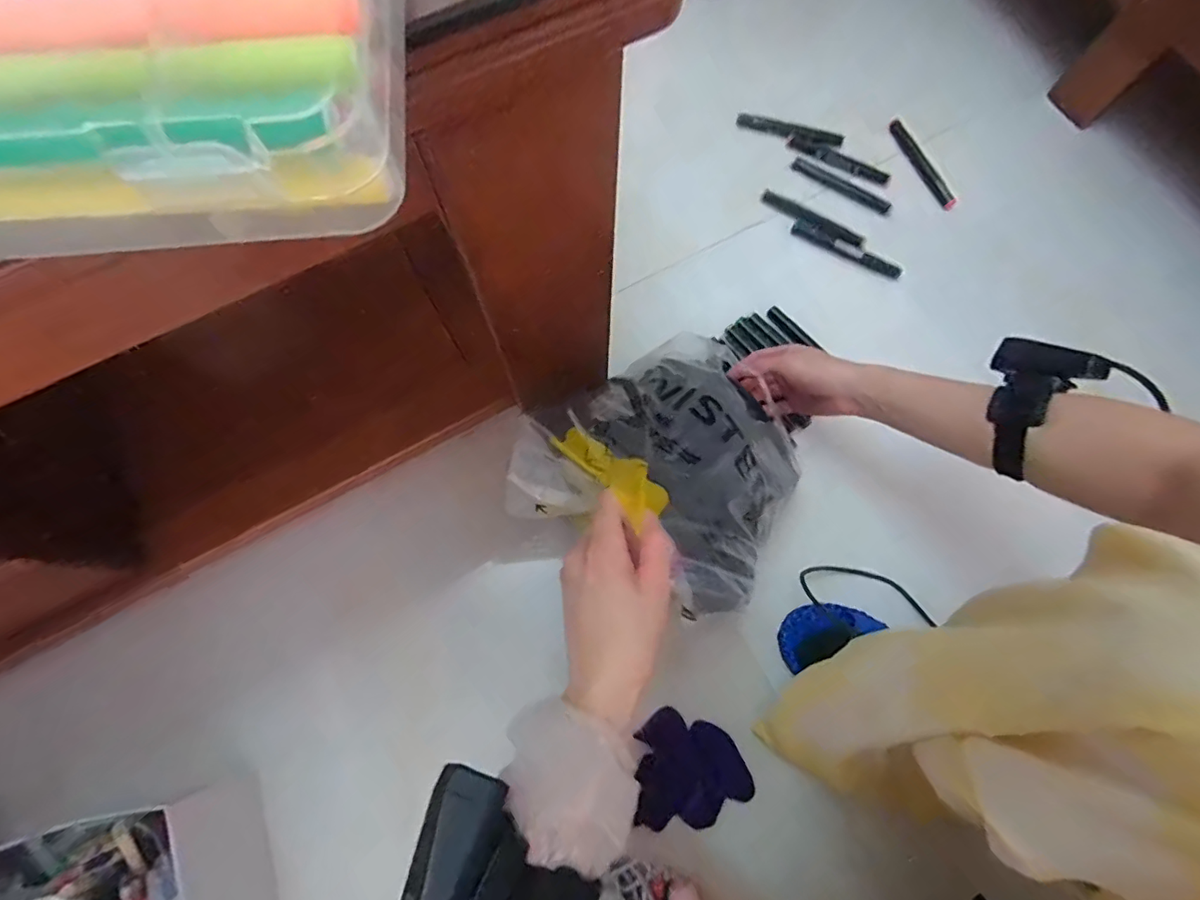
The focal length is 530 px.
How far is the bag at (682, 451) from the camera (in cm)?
46.9
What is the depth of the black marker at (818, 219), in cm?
72.3
